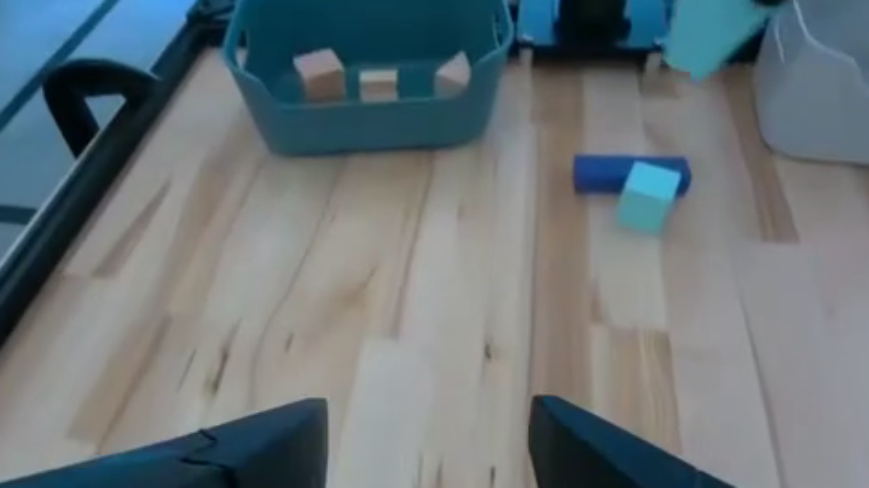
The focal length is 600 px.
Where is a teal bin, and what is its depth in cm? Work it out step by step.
Position in the image: (367, 109)
Endpoints: (229, 69), (501, 69)
Apparent size = 501 - 229 = 272 px
True size ≈ 18.8 cm
Distance = focal length × true size / apparent size = 600 × 18.8 / 272 = 41.5 cm
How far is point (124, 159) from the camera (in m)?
0.478
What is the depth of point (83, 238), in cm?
43.0
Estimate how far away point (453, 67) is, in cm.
46.9
